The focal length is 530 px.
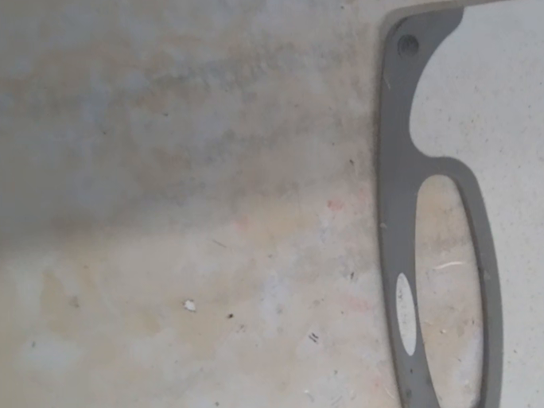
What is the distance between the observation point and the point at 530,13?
0.195 meters

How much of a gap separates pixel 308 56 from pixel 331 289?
75mm

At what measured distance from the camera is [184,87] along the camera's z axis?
18.5cm

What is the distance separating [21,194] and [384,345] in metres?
0.128

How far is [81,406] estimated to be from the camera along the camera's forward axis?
0.599 feet

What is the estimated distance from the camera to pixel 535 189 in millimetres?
195

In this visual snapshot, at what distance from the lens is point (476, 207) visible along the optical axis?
0.193 metres

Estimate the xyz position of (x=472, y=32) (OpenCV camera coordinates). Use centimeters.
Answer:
(7.4, -5.7, 19.3)

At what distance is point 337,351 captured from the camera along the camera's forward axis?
18.9 centimetres

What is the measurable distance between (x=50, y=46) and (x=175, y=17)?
38 mm

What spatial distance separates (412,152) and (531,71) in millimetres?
55

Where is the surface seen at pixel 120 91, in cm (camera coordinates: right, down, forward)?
(-4.5, -3.1, 18.4)

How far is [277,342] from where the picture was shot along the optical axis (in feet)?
0.614

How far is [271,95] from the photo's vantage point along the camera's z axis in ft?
0.615

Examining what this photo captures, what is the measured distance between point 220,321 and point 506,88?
0.429ft

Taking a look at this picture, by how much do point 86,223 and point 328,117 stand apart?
0.281ft

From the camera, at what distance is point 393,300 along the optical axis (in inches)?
7.50

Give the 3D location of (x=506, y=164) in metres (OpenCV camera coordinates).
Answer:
(0.089, -0.014, 0.194)
